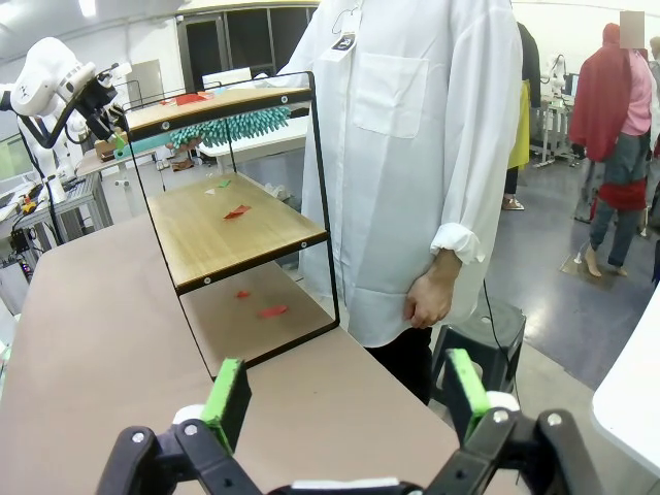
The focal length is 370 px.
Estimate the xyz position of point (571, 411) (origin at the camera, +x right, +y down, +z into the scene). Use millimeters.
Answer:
(960, 621, 1162)

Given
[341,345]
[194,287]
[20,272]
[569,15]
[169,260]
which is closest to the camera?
[194,287]

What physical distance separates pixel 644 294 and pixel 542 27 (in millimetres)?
4071

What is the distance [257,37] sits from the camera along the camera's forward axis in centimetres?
557.0

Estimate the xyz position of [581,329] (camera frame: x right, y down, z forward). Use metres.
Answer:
(1.253, 0.368, 1.533)

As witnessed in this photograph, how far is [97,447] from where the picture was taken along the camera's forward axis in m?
0.372

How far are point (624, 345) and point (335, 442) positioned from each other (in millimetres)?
1756

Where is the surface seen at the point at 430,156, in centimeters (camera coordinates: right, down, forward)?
(16.2, -16.1, 57.1)

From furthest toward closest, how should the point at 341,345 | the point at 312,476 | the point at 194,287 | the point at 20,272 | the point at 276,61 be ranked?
the point at 276,61, the point at 20,272, the point at 341,345, the point at 194,287, the point at 312,476

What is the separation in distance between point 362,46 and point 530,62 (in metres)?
2.777

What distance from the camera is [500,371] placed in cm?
108.6

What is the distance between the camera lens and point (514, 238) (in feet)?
7.836

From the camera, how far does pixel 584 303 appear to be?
1.689 meters

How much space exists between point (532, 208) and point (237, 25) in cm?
536.4

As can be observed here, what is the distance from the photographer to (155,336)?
1.861 ft

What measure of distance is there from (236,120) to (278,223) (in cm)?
16.6

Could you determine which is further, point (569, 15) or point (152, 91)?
point (152, 91)

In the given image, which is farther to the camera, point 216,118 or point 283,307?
point 283,307

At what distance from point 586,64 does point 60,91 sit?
2258mm

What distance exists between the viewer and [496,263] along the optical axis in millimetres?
2147

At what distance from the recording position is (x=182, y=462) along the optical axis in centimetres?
8.9

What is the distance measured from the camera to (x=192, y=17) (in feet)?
15.774

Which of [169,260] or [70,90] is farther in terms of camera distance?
[70,90]
